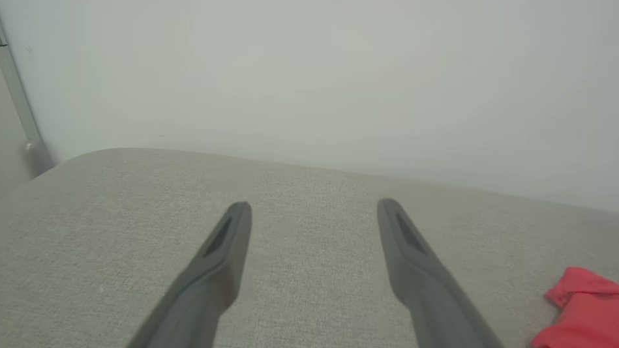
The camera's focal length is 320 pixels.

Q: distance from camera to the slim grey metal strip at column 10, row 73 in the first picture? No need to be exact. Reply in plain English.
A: The camera sees the slim grey metal strip at column 10, row 73 in the first picture at a depth of 64 cm.
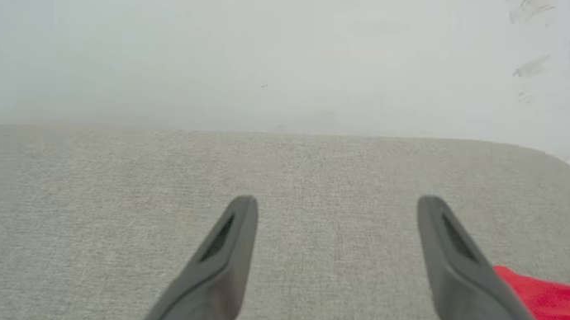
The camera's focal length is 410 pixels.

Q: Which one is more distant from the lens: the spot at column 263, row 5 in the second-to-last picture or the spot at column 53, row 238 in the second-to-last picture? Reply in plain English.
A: Measured from the camera, the farther of the spot at column 263, row 5 in the second-to-last picture and the spot at column 53, row 238 in the second-to-last picture is the spot at column 263, row 5 in the second-to-last picture.
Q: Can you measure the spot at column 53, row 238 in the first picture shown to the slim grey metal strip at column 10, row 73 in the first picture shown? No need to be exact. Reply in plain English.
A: The vector from the spot at column 53, row 238 in the first picture shown to the slim grey metal strip at column 10, row 73 in the first picture shown has a length of 55 cm.
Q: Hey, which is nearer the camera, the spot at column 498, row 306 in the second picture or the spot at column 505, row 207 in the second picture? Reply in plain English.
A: Checking the spot at column 498, row 306 in the second picture against the spot at column 505, row 207 in the second picture, the one with less depth is the spot at column 498, row 306 in the second picture.
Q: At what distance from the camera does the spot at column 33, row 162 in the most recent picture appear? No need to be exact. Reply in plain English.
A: The distance from the camera to the spot at column 33, row 162 in the most recent picture comes out to 37 cm.
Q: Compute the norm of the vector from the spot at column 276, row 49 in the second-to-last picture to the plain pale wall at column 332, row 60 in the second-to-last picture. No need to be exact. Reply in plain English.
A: A string stretched from the spot at column 276, row 49 in the second-to-last picture to the plain pale wall at column 332, row 60 in the second-to-last picture would measure 10 cm.
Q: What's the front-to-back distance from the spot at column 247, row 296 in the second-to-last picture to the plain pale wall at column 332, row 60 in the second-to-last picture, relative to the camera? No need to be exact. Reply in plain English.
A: The depth gap between the spot at column 247, row 296 in the second-to-last picture and the farther plain pale wall at column 332, row 60 in the second-to-last picture is 31 cm.
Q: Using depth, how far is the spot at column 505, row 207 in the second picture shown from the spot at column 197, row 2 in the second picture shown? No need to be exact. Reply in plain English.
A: The vector from the spot at column 505, row 207 in the second picture shown to the spot at column 197, row 2 in the second picture shown has a length of 43 cm.
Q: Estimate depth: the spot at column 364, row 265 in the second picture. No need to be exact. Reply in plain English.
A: The camera depth at the spot at column 364, row 265 in the second picture is 26 cm.
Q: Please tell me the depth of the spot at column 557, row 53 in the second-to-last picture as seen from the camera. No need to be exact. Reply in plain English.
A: The spot at column 557, row 53 in the second-to-last picture sits 51 cm from the camera.
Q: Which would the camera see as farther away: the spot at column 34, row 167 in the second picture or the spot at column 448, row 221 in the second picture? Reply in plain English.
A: From the camera's viewpoint, the farther of the spot at column 34, row 167 in the second picture and the spot at column 448, row 221 in the second picture is the spot at column 34, row 167 in the second picture.
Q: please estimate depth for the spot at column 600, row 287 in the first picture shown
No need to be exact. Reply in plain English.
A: The camera sees the spot at column 600, row 287 in the first picture shown at a depth of 25 cm.
